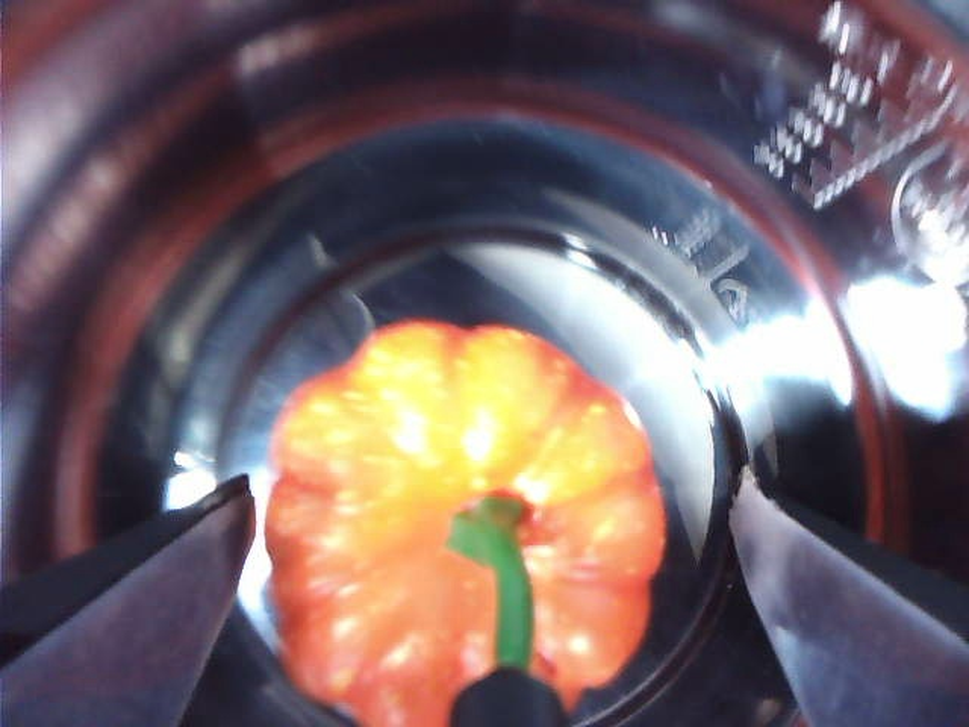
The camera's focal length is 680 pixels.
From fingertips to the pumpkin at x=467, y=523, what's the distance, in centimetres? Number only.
3.3
